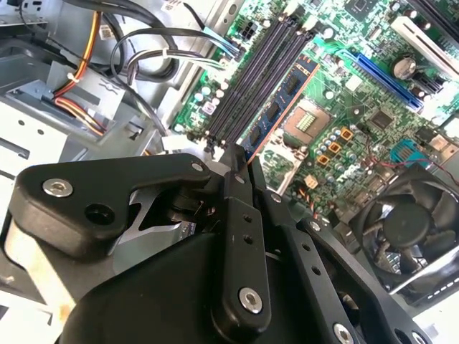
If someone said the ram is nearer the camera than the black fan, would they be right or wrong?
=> right
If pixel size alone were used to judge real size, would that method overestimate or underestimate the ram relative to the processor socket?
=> overestimate
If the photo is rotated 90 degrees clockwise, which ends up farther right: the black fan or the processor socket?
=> the processor socket
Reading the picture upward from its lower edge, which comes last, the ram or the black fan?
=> the ram
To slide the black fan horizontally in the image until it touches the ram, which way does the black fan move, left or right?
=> left
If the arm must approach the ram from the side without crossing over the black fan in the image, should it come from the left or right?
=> left
